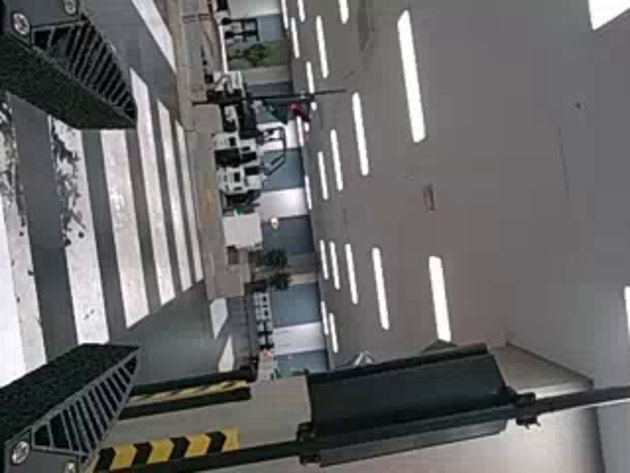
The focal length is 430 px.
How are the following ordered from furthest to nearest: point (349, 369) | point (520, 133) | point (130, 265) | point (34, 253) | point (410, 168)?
1. point (410, 168)
2. point (130, 265)
3. point (520, 133)
4. point (34, 253)
5. point (349, 369)

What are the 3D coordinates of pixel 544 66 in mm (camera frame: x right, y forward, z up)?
(1254, 2386, 935)

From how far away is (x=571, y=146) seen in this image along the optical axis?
7.368 ft

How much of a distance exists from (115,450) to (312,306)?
11.27 meters

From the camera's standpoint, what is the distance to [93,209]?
266.0 centimetres

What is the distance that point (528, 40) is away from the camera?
2487 mm

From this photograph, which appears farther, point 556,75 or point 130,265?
point 130,265

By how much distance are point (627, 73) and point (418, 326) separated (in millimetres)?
3696

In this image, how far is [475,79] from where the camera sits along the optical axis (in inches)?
123.60

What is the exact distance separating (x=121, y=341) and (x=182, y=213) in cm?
275.7

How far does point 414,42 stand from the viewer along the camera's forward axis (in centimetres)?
416.9

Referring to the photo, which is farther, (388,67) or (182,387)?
(388,67)

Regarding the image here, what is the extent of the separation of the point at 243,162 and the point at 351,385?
847.2 cm

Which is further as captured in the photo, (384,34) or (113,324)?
(384,34)

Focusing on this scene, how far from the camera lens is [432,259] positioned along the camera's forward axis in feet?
14.29

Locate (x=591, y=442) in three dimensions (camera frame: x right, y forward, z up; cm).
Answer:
(146.1, 232.4, -109.1)

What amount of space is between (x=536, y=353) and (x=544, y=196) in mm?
1023

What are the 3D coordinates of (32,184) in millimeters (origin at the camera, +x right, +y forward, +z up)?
(-1365, 1986, 252)

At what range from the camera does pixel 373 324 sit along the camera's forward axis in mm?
7544

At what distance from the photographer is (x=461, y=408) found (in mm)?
1564

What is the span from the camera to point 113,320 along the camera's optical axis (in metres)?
2.75

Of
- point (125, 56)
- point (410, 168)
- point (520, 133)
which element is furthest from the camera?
point (410, 168)

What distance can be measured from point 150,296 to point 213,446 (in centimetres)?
179.9
